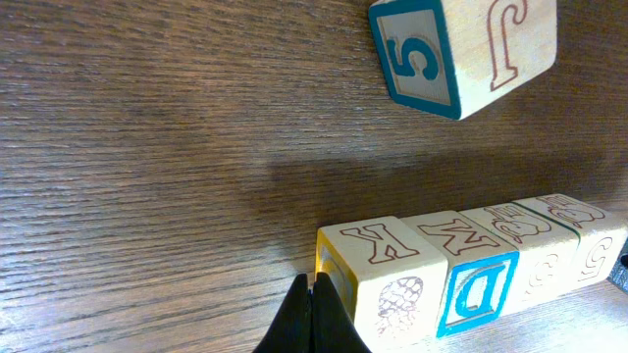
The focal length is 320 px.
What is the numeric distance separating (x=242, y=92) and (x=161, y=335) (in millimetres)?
83

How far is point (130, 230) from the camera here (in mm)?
88

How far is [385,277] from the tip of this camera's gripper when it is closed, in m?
0.023

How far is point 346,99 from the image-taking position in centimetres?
9.7

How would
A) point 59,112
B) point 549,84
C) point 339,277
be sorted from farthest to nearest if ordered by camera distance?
point 549,84, point 339,277, point 59,112

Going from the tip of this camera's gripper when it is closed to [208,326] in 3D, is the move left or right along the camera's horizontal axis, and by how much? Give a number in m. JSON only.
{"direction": "left", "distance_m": 0.036}

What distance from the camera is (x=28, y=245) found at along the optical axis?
80mm

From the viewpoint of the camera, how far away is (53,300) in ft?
0.286

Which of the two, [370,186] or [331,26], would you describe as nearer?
[331,26]

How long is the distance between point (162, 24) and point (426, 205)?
0.344 feet

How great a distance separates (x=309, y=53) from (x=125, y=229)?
7.1cm

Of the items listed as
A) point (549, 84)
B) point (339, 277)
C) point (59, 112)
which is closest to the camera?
point (59, 112)

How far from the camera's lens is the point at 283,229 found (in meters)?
0.105

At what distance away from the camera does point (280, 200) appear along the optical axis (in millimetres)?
101

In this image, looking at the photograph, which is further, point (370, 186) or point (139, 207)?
point (370, 186)

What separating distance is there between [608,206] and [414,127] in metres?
0.147

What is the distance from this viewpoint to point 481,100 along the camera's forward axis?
76mm

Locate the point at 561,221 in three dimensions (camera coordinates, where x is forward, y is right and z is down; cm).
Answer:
(12.3, 9.6, 1.7)

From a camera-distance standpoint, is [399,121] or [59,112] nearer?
[59,112]

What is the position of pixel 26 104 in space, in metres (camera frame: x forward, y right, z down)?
(0.070, -0.064, -0.016)

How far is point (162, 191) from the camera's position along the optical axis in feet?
0.287

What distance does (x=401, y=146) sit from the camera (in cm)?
11.0

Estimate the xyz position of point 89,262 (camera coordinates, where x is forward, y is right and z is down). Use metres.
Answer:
(0.087, -0.062, 0.024)

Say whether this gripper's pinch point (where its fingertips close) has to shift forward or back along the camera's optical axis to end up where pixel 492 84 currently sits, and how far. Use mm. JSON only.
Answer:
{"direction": "back", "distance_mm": 20}

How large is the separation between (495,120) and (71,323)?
0.156m

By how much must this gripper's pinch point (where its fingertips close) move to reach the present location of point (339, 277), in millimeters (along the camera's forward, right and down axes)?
(0, 8, -4)

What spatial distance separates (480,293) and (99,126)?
4.79 inches
